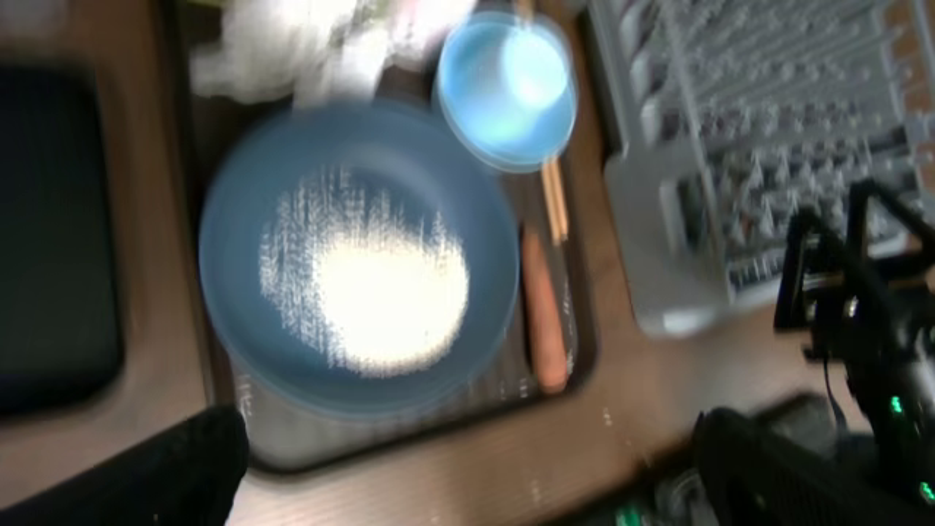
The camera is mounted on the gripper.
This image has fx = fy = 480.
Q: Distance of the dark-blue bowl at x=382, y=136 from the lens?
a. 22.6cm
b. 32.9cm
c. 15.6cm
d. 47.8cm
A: b. 32.9cm
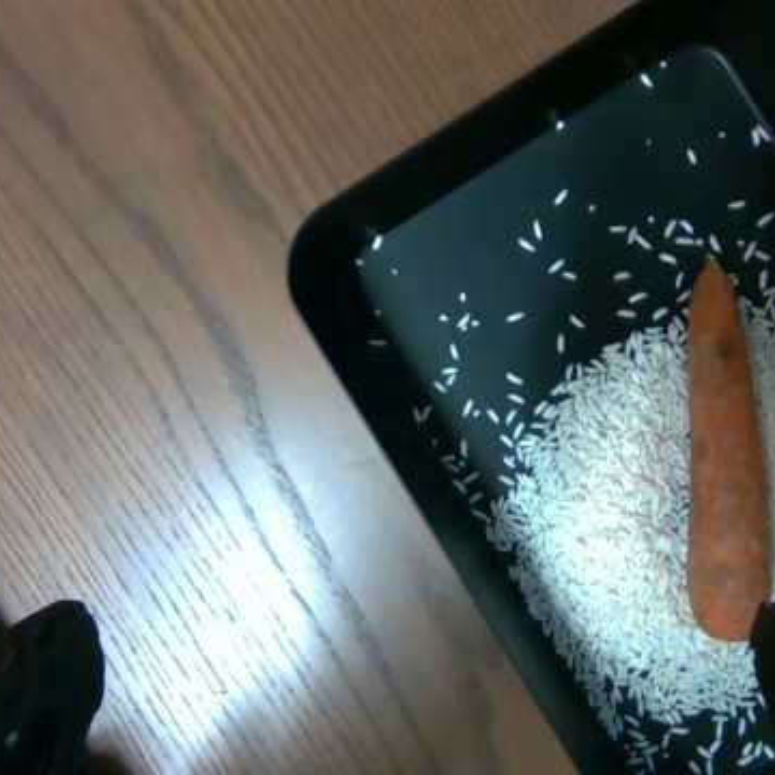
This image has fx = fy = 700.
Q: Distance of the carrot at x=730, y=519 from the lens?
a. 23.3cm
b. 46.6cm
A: a. 23.3cm
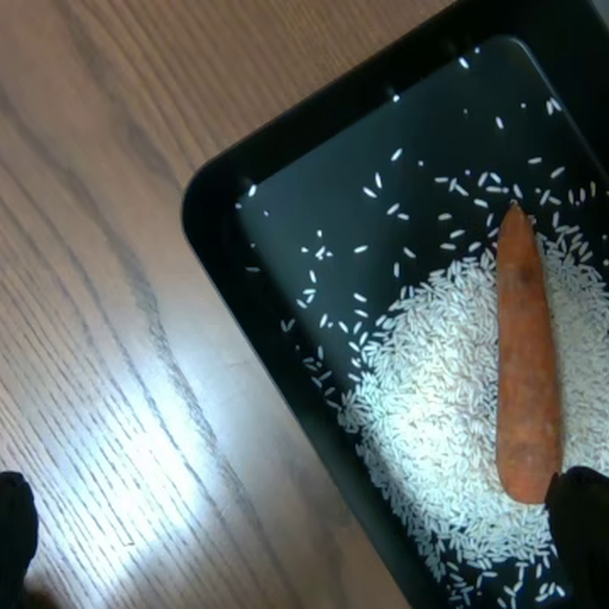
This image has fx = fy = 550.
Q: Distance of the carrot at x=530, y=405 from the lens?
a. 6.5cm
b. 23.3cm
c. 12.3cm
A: b. 23.3cm
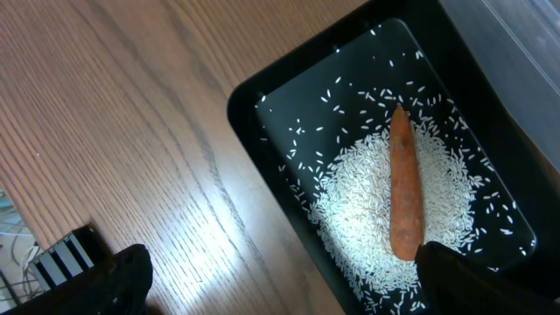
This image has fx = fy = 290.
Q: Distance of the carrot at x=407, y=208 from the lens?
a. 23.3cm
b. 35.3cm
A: a. 23.3cm
